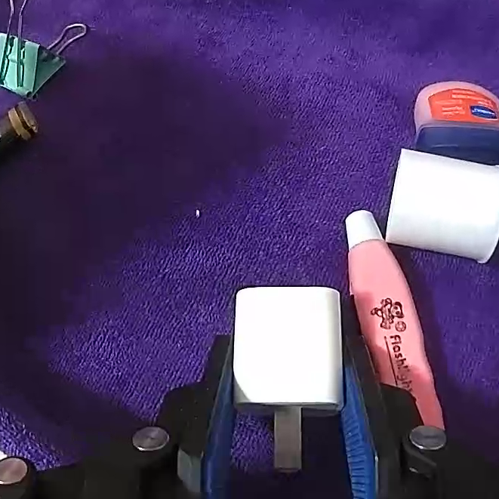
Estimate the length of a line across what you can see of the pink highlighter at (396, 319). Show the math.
True size ≈ 1.5 cm
Edges: (361, 330), (416, 314)
Size in pixels = √((416 − 361)² + (330 − 314)²) = 57 px
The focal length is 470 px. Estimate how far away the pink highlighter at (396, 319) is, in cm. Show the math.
Depth = focal length × true size ÷ size in pixels = 470 × 1.5 ÷ 57 = 12.4 cm
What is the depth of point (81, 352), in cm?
12.9
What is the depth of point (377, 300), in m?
0.121
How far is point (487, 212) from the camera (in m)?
0.114
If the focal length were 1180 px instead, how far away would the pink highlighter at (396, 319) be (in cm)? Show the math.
Depth = focal length × true size ÷ size in pixels = 1180 × 1.5 ÷ 57 = 31.1 cm
